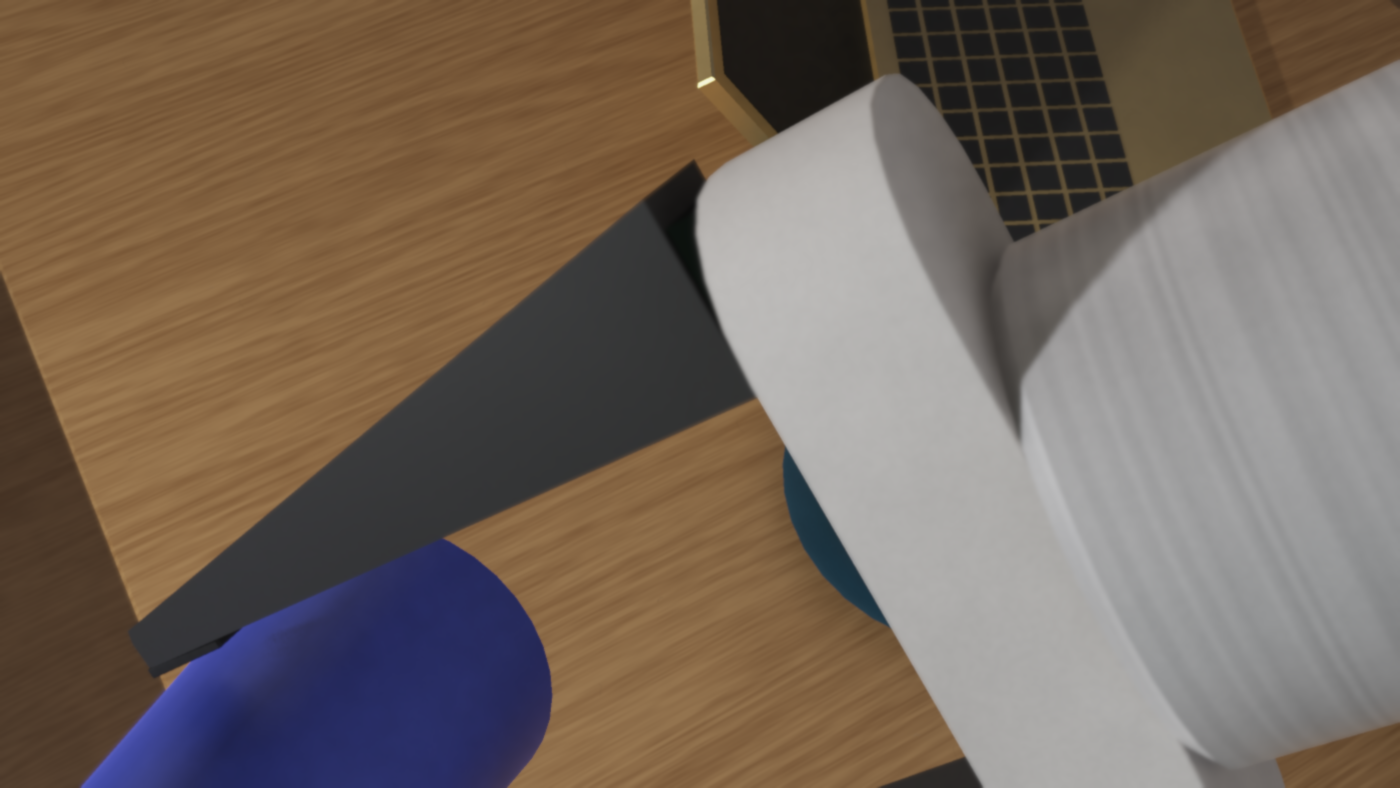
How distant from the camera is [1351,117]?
154mm

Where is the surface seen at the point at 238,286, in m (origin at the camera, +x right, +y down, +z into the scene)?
(-0.231, -0.054, 0.715)

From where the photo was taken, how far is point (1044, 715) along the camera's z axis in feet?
0.559

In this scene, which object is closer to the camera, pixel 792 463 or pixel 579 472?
pixel 579 472

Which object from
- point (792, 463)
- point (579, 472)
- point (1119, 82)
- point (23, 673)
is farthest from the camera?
point (23, 673)

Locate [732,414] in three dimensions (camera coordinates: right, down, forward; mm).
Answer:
(16, 10, 683)

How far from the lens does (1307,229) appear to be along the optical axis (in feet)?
0.482

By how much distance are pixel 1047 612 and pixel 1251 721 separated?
2.5 centimetres

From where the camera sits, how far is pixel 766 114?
596 mm

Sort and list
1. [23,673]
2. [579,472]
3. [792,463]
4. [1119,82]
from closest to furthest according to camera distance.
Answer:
[579,472] → [792,463] → [1119,82] → [23,673]

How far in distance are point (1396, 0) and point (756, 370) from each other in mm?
2154

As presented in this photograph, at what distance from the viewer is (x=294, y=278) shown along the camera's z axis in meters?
0.718

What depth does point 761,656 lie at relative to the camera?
62.2 centimetres

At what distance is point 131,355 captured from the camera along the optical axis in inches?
27.31

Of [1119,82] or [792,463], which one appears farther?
[1119,82]

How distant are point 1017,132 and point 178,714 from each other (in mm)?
614

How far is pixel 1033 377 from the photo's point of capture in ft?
0.518

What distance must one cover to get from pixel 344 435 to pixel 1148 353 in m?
0.565

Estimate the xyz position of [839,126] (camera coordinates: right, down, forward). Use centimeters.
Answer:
(1.6, -3.1, 16.5)

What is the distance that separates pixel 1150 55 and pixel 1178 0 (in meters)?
0.048

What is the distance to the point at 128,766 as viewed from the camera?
22.6 cm

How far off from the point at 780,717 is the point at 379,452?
0.432 meters
